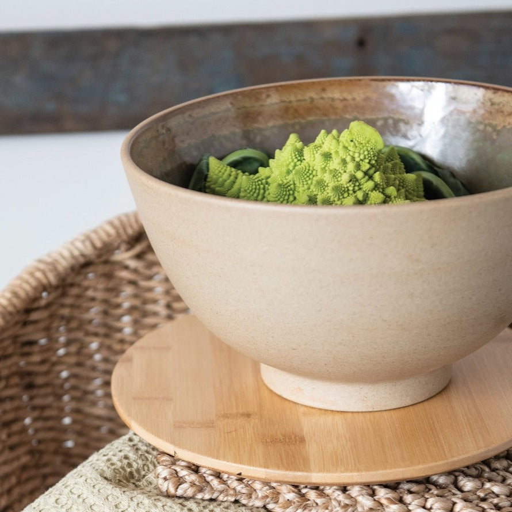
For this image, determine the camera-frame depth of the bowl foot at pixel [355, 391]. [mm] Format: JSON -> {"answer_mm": 671}
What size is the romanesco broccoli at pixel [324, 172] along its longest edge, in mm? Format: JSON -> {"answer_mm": 122}
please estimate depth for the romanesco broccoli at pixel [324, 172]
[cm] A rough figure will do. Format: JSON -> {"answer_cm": 67}
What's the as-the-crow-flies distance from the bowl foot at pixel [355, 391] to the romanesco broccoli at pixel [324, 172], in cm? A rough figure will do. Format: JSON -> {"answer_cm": 12}
